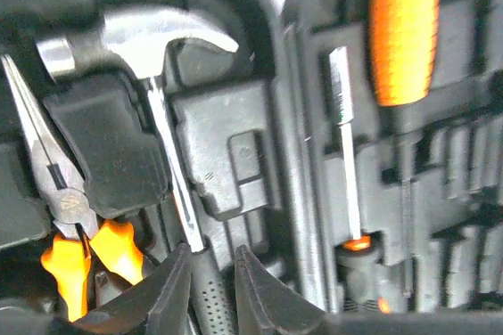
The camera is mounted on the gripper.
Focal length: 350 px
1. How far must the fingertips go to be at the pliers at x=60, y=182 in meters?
The gap from the gripper tips to the pliers at x=60, y=182 is around 0.068 metres.
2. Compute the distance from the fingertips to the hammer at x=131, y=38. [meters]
The hammer at x=131, y=38 is located 0.090 metres from the end effector's fingertips.
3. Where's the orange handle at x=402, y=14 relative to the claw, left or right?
Relative to the gripper, the orange handle at x=402, y=14 is on the right.
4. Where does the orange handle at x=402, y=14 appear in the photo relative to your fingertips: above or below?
In the photo, the orange handle at x=402, y=14 is above the fingertips.
